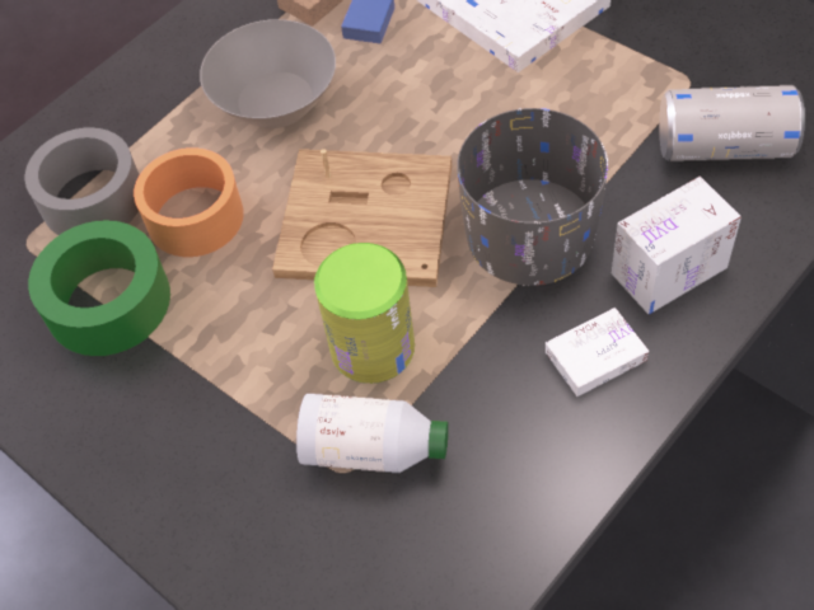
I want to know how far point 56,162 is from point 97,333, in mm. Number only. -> 214
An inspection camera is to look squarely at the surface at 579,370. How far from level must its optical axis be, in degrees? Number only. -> 90
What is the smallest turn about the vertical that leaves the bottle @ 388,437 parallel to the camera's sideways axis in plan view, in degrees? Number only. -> 7
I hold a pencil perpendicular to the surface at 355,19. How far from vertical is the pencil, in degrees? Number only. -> 0
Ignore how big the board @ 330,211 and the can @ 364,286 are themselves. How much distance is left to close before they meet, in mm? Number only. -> 32
